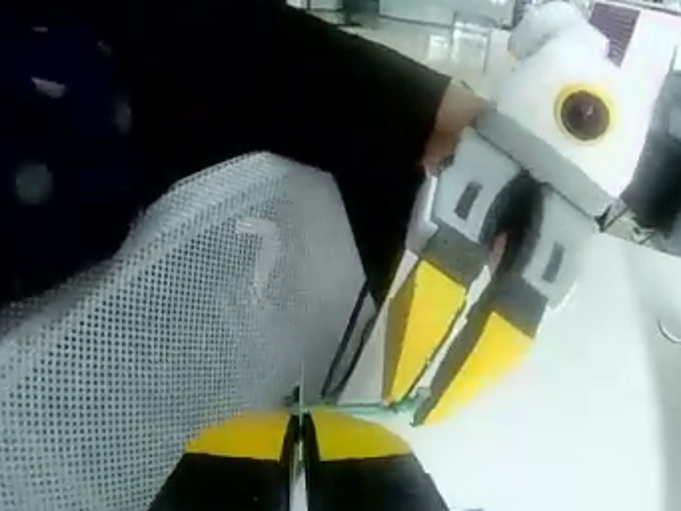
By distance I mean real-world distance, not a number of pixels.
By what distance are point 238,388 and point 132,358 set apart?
0.082 m

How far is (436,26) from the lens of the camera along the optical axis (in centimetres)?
470.3

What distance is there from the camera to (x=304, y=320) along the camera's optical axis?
0.326m

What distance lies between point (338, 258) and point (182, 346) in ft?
0.554

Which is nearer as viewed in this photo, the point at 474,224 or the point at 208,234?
the point at 474,224

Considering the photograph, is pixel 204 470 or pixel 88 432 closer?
pixel 204 470

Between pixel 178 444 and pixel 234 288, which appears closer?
pixel 178 444

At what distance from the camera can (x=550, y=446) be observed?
287 millimetres

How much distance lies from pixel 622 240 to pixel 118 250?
63.6 cm

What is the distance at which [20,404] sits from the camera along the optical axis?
14.4 centimetres

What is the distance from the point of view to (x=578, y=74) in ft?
0.472

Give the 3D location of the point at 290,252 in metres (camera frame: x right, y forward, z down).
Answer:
(-0.037, 0.319, -0.002)

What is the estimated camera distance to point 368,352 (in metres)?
0.363

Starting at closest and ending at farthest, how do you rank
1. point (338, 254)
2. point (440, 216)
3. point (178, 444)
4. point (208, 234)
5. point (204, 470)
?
point (204, 470), point (440, 216), point (178, 444), point (208, 234), point (338, 254)

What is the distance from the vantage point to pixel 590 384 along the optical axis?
337 millimetres

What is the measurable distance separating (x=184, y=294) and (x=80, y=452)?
11.2 centimetres

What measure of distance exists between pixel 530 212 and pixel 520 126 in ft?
0.128

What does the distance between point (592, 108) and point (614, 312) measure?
0.364m

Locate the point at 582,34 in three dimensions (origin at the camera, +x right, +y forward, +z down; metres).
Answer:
(0.122, 0.161, -0.102)

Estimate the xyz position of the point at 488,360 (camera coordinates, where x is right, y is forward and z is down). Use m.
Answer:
(0.050, 0.135, 0.036)

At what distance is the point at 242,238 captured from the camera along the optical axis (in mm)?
279

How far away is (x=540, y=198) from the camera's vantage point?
18.2 centimetres

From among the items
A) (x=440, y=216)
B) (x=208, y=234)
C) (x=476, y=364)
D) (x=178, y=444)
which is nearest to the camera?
(x=476, y=364)
